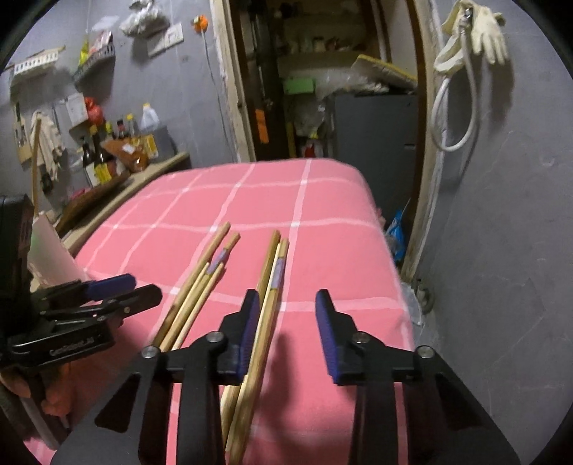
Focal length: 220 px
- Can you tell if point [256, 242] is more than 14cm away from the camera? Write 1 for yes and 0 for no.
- 1
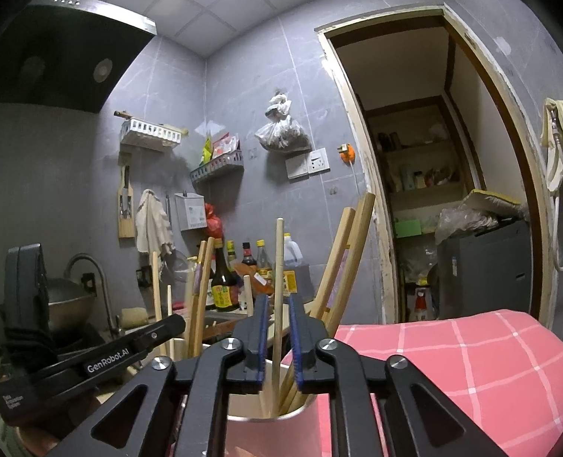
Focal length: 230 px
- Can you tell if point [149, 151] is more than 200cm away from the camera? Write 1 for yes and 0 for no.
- 0
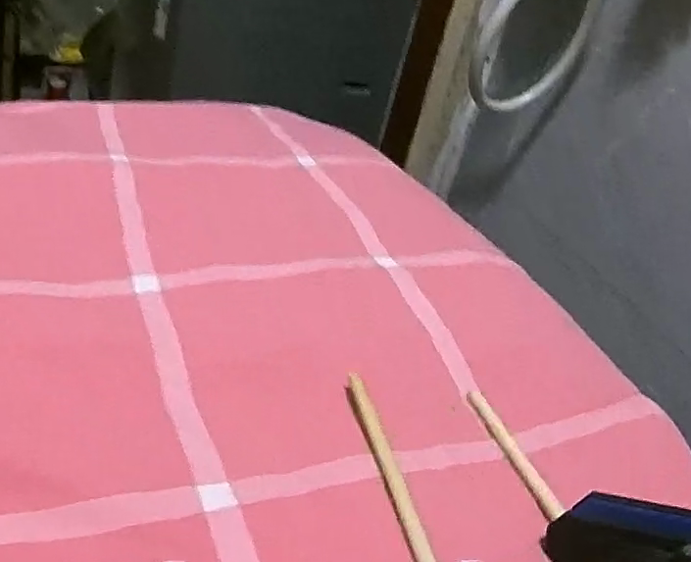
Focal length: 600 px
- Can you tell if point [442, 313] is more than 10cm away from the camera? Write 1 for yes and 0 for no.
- 1
